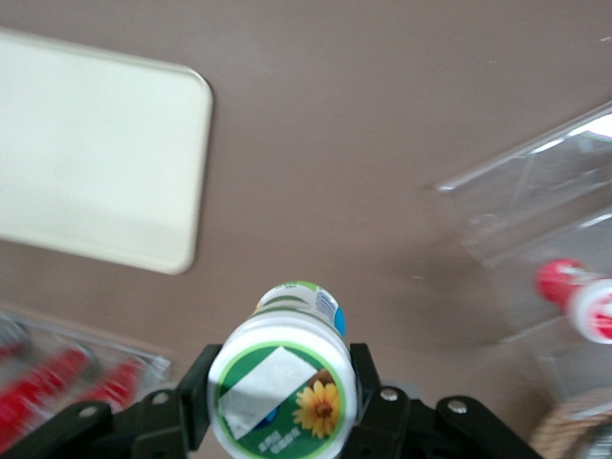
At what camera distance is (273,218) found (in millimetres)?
492

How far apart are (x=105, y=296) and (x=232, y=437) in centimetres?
49.0

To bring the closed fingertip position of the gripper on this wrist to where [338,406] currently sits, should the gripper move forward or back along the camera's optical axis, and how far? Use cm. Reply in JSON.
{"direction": "back", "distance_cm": 2.7}

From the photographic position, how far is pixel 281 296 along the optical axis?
0.602ft

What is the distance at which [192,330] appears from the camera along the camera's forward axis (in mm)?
537

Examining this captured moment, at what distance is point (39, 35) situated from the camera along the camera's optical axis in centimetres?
46.3

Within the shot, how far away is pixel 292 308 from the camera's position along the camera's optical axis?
5.81 inches

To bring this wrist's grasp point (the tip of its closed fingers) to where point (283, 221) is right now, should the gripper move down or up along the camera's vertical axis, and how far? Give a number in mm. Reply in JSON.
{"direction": "up", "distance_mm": 65}

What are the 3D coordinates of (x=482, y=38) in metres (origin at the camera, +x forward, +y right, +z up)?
(0.427, 0.201, 0.224)

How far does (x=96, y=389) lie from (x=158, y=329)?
0.347ft

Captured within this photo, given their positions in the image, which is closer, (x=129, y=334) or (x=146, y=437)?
(x=146, y=437)

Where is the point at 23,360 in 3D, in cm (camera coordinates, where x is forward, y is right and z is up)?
(55.6, -43.7, -20.0)

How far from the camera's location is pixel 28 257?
53.0cm

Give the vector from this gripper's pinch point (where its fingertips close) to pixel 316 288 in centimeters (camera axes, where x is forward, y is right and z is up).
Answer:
(4.7, 1.3, 2.1)

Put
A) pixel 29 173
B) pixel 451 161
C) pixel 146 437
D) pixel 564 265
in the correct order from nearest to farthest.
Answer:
pixel 146 437 → pixel 564 265 → pixel 451 161 → pixel 29 173

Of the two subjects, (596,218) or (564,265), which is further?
(596,218)

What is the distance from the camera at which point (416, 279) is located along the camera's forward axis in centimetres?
49.6

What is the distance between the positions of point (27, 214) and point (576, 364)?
795mm

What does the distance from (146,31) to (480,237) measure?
19.52 inches

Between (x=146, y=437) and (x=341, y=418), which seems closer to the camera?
(x=146, y=437)

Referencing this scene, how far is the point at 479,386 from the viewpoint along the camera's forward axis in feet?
1.72

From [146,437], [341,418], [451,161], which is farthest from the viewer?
[451,161]

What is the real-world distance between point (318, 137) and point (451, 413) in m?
0.41

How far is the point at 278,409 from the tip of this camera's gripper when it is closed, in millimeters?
28

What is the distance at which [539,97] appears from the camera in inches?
17.15

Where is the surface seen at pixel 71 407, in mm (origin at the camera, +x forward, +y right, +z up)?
(98, -65, -48)

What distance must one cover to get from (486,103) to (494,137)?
42 millimetres
